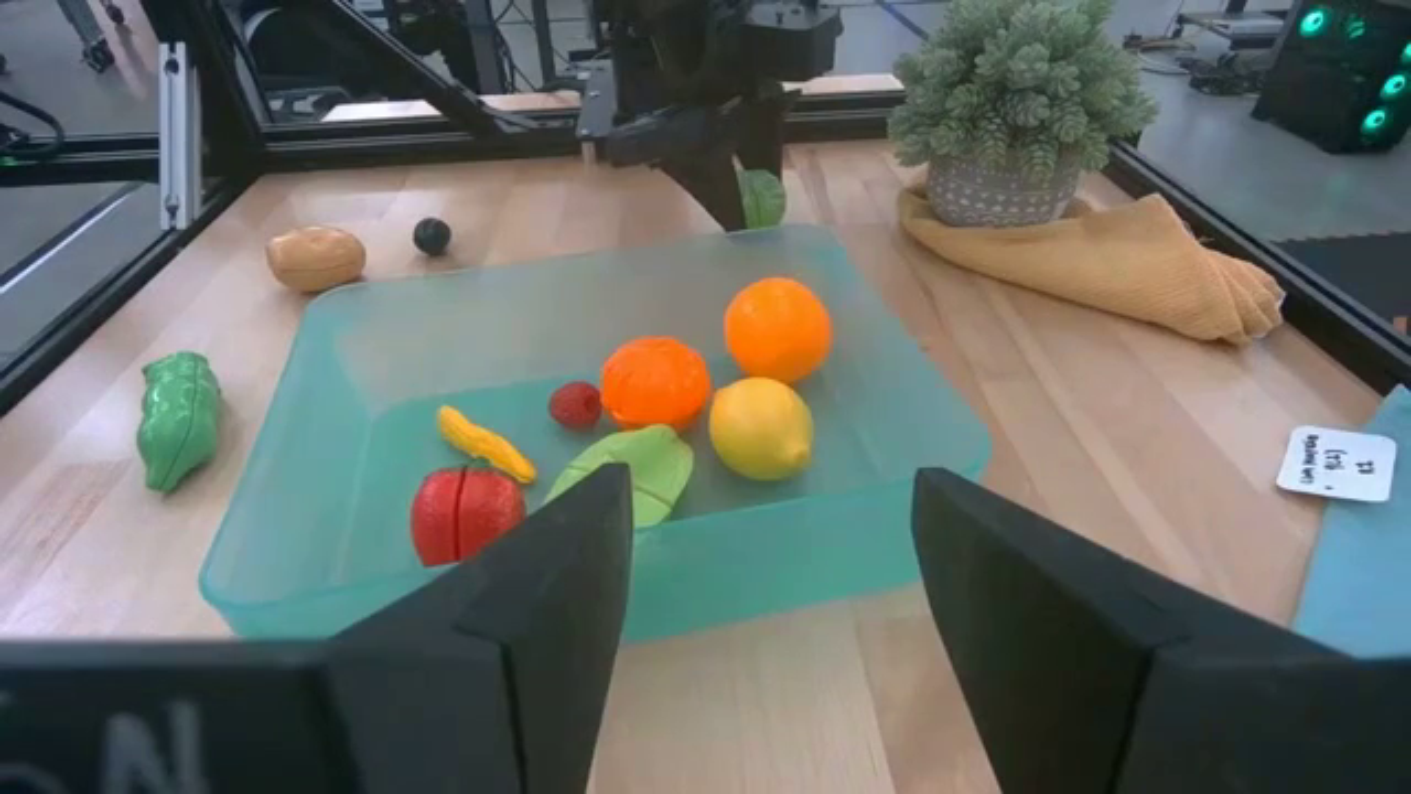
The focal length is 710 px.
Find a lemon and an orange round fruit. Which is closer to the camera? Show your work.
Lemon: at (761, 417), depth ≈ 29.8 cm
Orange round fruit: at (777, 312), depth ≈ 34.3 cm
Compare the depths: 29.8 < 34.3
Closer to the camera: lemon
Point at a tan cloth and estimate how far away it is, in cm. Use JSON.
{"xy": [1118, 261], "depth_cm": 41.4}
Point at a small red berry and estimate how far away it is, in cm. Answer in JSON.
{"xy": [576, 404], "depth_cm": 34.4}
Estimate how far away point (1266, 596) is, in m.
0.268
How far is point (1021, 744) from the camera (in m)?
0.077
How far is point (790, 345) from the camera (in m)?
0.341
